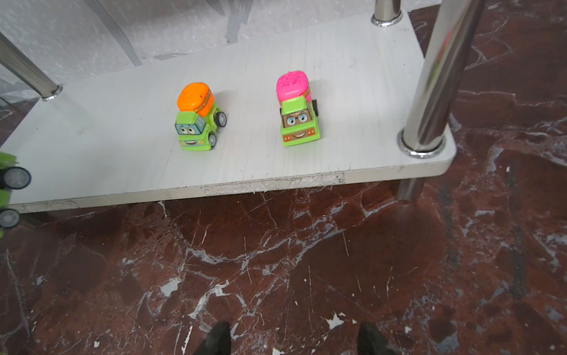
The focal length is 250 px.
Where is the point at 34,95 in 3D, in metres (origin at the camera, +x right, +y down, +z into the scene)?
(-0.571, -0.174, 0.594)

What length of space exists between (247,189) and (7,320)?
30.3 centimetres

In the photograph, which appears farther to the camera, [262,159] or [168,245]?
[168,245]

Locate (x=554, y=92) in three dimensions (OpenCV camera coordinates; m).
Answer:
(0.269, -0.078, 0.241)

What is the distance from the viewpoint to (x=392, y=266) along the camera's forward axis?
0.638 feet

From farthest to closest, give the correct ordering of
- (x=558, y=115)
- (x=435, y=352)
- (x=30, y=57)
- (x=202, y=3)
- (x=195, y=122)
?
1. (x=30, y=57)
2. (x=202, y=3)
3. (x=558, y=115)
4. (x=195, y=122)
5. (x=435, y=352)

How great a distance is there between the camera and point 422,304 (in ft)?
0.574

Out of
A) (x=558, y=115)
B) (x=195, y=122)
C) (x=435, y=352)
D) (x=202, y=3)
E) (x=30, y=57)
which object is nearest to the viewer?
(x=435, y=352)

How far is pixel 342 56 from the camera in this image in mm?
250

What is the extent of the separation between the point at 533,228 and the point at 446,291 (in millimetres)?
84

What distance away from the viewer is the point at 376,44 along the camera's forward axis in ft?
0.808

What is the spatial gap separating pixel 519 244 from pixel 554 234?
0.026 metres

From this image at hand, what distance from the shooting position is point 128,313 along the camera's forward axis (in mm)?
232

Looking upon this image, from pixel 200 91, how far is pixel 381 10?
195 millimetres

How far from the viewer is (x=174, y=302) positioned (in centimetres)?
22.6

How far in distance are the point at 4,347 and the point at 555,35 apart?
0.667 meters

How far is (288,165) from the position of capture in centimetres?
19.3

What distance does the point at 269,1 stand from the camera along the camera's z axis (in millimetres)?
418

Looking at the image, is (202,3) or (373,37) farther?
(202,3)

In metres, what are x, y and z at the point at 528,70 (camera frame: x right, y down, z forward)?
(0.263, -0.107, 0.264)

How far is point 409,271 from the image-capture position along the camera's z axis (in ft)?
0.620

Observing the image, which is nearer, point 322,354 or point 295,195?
point 322,354

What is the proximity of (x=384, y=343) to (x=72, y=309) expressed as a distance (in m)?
0.312
